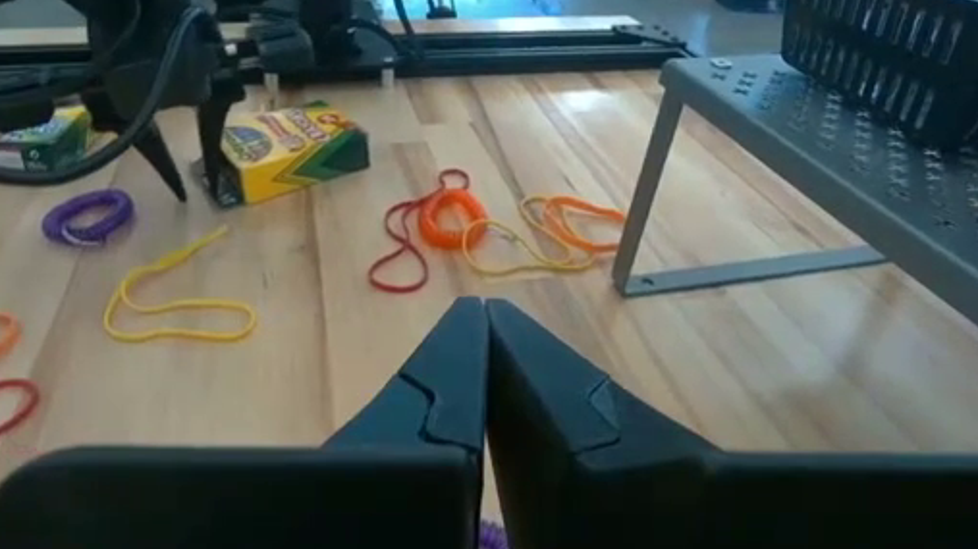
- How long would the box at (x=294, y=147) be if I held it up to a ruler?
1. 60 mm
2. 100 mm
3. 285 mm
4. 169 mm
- 2
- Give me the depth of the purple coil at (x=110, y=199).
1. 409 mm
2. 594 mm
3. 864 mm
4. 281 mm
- 1
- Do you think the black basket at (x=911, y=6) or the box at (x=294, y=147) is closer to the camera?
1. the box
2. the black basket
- 2
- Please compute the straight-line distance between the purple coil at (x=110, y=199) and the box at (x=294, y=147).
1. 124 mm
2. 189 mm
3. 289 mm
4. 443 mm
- 1
